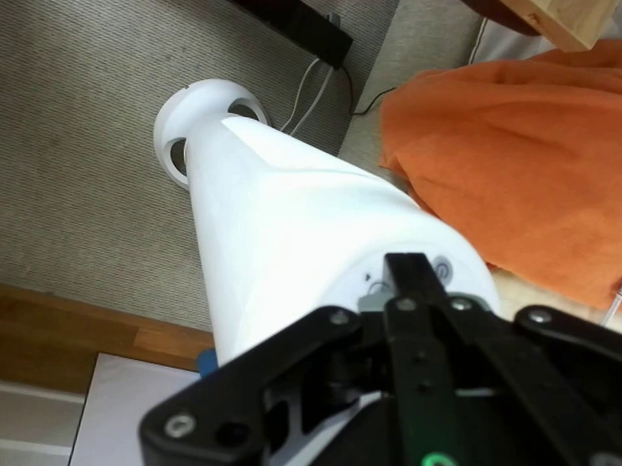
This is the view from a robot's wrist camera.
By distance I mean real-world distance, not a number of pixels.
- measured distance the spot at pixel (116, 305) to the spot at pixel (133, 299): 3.8 centimetres
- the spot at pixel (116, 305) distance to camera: 111.1 centimetres
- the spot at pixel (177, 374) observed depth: 116.6 centimetres
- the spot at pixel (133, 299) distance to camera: 111.7 centimetres
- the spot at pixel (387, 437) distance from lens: 8.3 centimetres
